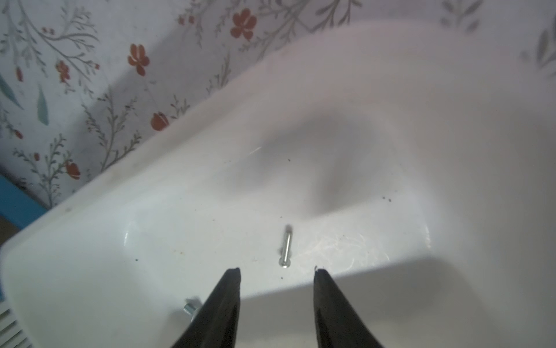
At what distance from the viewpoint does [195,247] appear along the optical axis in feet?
0.49

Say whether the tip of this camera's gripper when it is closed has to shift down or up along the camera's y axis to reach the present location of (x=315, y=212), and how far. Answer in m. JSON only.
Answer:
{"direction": "up", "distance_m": 0.027}

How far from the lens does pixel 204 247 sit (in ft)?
0.48

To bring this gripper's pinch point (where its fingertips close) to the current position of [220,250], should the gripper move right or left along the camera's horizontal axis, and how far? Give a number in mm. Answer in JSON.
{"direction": "left", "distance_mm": 41}

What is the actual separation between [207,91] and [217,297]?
10.3cm

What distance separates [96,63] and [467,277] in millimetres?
265

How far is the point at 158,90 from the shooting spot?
12.8cm

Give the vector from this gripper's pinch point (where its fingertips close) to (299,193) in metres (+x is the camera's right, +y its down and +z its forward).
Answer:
(0.014, -0.038, 0.022)

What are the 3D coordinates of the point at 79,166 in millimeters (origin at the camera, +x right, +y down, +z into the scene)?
(-168, -3, 166)

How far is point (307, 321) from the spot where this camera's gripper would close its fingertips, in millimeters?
72

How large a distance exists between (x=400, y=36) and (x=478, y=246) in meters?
0.11

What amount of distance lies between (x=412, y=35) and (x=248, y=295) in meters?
0.18

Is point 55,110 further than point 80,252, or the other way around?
point 55,110

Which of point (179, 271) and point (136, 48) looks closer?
point (136, 48)

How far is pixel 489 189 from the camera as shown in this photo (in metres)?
0.10

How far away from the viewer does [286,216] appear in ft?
0.40

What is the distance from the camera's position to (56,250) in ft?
0.38

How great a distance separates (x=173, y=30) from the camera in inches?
4.55

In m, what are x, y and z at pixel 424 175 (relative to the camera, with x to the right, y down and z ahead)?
(0.077, 0.003, 0.101)

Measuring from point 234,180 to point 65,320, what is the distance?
0.14 m

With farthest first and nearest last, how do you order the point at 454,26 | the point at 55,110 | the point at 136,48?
the point at 55,110 → the point at 136,48 → the point at 454,26

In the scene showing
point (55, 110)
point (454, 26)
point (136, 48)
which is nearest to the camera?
point (454, 26)

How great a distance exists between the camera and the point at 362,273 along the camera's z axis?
0.12 m

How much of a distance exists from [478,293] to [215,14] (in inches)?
8.13

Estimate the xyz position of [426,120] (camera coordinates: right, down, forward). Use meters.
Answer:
(0.074, -0.023, 0.095)

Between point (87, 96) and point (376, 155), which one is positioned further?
point (87, 96)

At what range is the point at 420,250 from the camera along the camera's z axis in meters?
0.11
